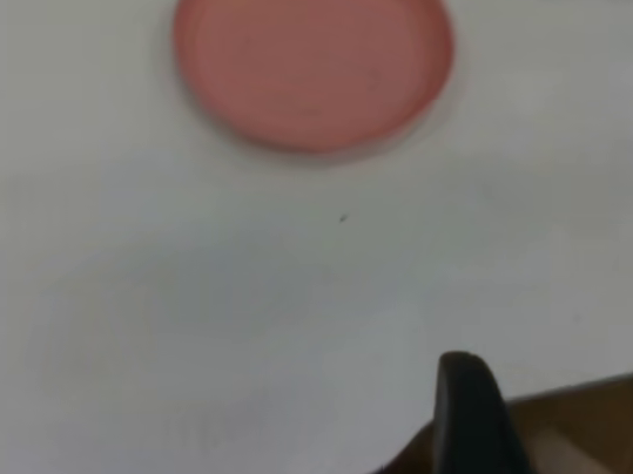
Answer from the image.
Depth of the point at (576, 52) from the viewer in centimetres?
about 54.3 cm
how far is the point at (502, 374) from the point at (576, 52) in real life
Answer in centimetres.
about 26.1 cm
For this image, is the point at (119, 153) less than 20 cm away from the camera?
no
